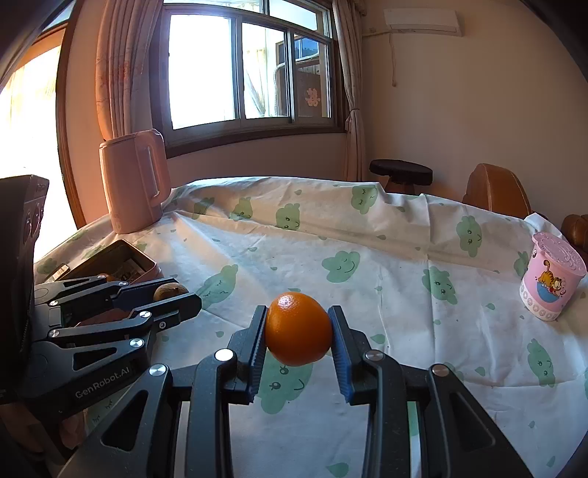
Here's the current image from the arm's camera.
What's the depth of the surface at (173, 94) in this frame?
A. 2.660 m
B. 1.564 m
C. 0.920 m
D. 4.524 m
C

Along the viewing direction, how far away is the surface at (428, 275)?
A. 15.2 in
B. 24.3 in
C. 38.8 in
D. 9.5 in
D

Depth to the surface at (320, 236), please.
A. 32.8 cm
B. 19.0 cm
A

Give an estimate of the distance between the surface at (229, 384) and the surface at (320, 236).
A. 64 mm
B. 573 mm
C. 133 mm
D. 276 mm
D

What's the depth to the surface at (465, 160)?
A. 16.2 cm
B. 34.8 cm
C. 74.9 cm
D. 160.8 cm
D

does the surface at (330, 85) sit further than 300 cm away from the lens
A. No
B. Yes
A

